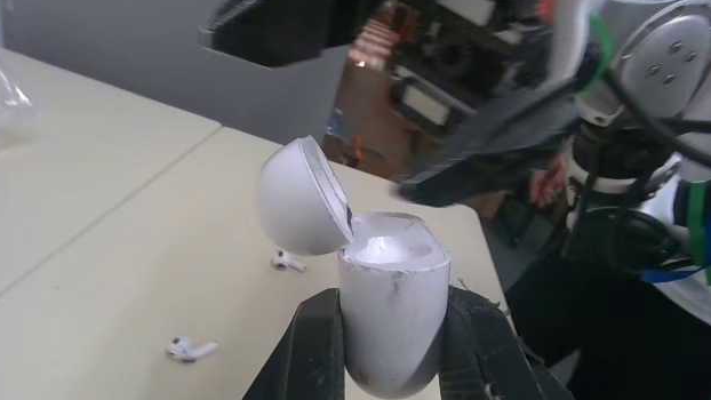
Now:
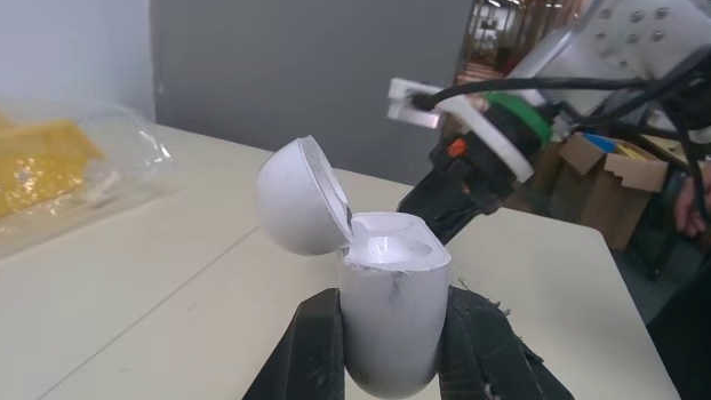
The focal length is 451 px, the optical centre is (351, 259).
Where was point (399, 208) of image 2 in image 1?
hidden
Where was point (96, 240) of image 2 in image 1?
out of view
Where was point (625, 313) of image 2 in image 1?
[490, 288]
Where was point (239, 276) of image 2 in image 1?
[118, 245]
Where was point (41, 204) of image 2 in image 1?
out of view
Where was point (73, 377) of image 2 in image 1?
out of view
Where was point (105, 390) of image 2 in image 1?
out of view
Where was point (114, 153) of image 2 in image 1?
out of view
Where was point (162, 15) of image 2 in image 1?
out of view
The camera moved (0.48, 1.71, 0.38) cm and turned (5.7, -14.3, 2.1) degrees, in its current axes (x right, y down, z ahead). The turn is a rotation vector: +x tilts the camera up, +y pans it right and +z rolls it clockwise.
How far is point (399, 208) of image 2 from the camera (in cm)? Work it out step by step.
Match in image 1: hidden, so can't triangulate
Depth ≈ 32.3 cm
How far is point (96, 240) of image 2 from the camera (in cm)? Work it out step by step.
Match in image 1: out of view, so can't triangulate
Depth ≈ 39.8 cm
